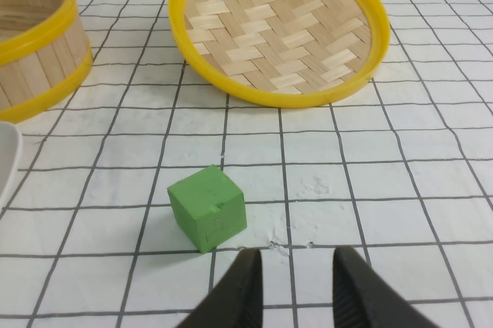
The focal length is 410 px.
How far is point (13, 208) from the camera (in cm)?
28.9
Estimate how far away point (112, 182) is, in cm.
30.8
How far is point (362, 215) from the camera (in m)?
0.285
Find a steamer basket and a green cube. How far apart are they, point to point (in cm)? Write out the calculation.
Steamer basket: at (288, 53), depth: about 42.9 cm
Green cube: at (207, 202), depth: about 24.5 cm
Offset in the image plane: about 15.0 cm
Depth offset = 42.9 - 24.5 = 18.4 cm
Straight-line distance = sqrt(offset in the image plane^2 + depth offset^2) = sqrt(15.0^2 + 18.4^2) = 23.7 cm
